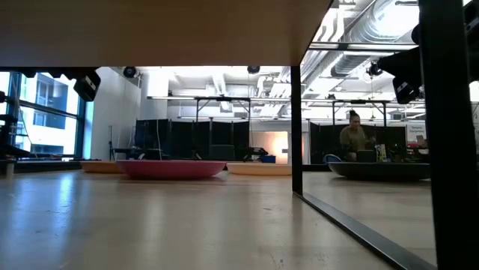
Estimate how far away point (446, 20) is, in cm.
37.5
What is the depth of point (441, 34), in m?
0.38
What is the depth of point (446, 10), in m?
0.37
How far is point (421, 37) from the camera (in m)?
0.42
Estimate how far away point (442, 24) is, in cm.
38.0
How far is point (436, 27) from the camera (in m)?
0.39
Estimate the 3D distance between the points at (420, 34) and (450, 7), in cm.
5.4
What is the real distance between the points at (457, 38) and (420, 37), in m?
0.10
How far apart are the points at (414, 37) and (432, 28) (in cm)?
3.5
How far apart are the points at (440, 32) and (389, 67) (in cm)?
9.9
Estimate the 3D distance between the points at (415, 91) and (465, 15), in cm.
13.4
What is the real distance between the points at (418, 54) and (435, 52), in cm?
2.3
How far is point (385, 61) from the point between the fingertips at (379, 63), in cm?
0.9
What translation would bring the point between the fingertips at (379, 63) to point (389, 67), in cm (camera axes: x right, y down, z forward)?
1.2, 0.8, -0.7
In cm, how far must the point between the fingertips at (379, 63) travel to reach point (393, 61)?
1.9
